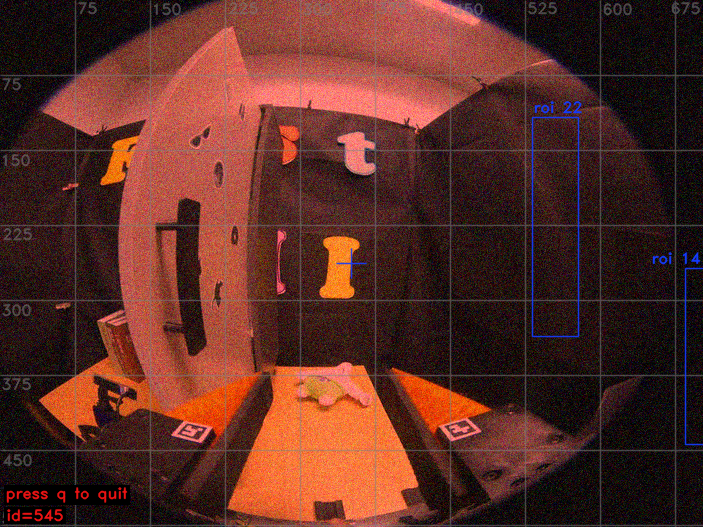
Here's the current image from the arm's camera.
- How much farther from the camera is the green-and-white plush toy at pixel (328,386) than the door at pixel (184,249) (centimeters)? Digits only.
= 43.1
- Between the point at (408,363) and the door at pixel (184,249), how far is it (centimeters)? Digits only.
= 107.6
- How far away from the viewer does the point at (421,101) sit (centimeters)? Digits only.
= 112.6
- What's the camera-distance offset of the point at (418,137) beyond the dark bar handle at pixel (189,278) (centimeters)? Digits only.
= 90.2
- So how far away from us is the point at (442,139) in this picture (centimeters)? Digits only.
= 86.8
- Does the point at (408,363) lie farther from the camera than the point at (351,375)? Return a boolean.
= True
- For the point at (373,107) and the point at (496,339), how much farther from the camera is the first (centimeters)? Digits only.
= 45.3
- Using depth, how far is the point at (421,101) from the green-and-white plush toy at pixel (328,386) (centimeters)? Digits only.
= 175.4
